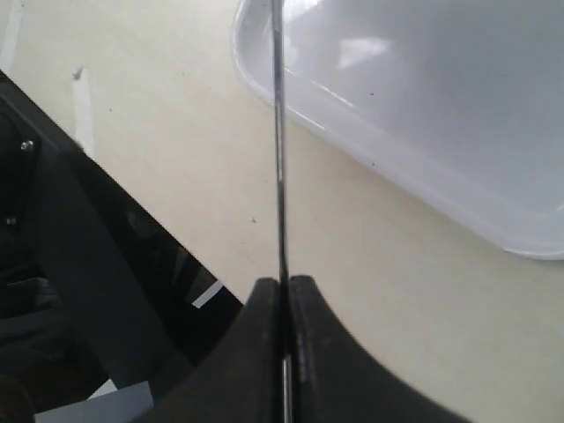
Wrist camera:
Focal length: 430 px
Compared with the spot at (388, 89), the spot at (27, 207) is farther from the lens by 16 cm.
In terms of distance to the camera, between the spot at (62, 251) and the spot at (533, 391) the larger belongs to the spot at (62, 251).
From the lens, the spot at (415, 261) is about 20 cm away.
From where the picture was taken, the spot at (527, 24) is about 17 cm away.
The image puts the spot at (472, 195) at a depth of 18 cm.
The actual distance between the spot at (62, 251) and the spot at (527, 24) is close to 36 cm.
